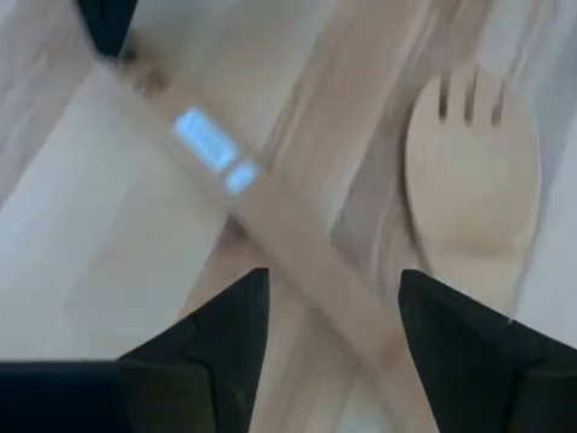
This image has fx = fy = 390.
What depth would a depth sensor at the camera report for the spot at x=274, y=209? 17.2 centimeters
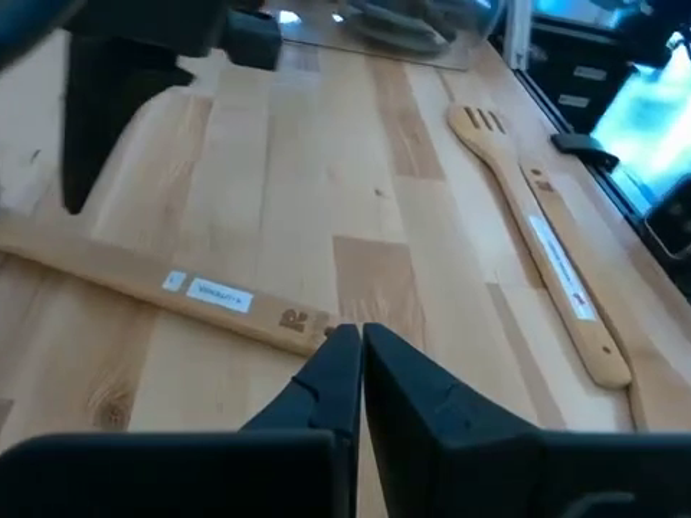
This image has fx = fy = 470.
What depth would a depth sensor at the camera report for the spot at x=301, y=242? 26.7 centimeters
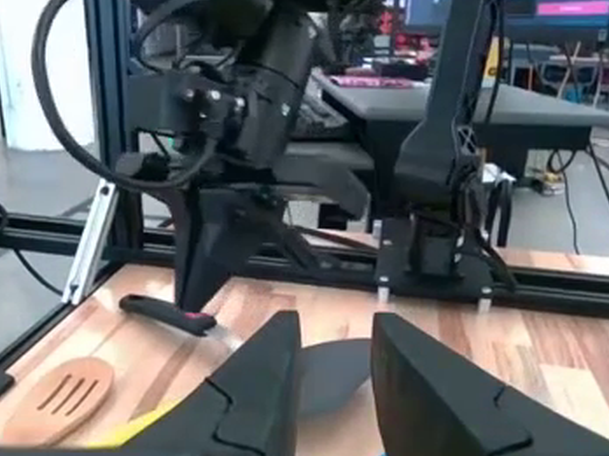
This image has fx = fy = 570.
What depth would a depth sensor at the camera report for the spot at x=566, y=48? 87.5 centimeters
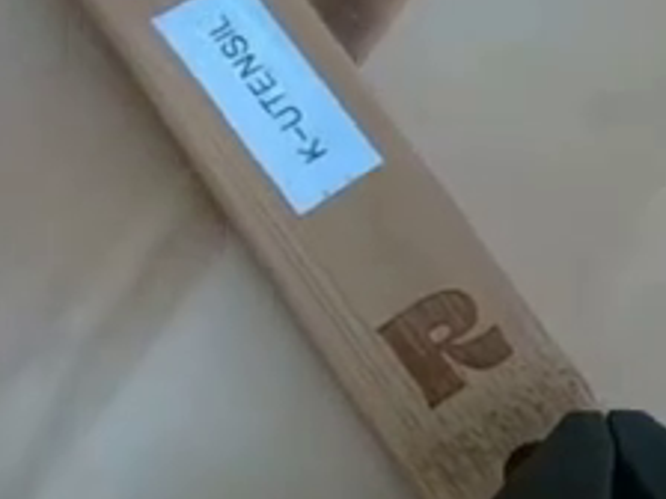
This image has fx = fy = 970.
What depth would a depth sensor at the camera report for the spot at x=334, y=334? 11.1 centimeters
